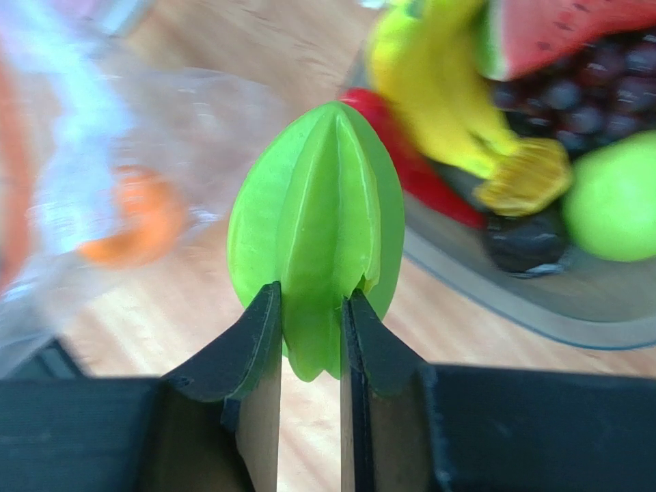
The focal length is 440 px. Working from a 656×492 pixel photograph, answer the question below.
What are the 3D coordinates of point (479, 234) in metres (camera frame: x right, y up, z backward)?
(0.113, 0.008, -0.333)

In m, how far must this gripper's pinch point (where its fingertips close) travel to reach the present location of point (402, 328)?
0.231

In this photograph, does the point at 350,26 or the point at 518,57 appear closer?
the point at 518,57

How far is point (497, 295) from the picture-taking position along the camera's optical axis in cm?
27.2

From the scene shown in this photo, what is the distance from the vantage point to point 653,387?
0.113 feet

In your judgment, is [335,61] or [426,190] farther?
[335,61]

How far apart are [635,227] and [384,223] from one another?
0.632 ft

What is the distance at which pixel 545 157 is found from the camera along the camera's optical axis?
0.927 ft

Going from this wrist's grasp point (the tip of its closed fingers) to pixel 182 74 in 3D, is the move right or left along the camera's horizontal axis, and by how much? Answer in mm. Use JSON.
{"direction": "left", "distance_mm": 130}

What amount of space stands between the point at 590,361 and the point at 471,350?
8.4 centimetres

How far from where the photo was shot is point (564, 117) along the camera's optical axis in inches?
10.77

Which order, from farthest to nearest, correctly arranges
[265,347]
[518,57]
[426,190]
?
[426,190] → [518,57] → [265,347]

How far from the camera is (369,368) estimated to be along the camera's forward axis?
79 millimetres

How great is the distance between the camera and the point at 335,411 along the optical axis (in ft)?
1.248

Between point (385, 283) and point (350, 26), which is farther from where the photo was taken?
point (350, 26)

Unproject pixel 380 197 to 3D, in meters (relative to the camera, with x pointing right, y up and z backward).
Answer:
(0.017, 0.015, -0.140)

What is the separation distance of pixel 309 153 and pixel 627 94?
0.219 meters

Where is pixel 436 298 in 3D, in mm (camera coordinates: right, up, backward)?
(87, -42, -357)

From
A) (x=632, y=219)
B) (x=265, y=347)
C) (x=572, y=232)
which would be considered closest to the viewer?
(x=265, y=347)

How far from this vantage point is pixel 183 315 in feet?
1.363

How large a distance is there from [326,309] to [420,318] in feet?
0.773

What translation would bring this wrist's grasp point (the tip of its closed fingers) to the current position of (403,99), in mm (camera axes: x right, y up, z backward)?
(54, 108, -127)

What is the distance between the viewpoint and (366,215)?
0.134 metres

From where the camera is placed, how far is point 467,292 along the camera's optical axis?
0.906 ft

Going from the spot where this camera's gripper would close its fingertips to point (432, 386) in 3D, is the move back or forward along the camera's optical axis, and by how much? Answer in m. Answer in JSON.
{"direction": "back", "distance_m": 0.114}

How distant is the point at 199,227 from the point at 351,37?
215mm

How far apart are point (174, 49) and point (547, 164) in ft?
1.116
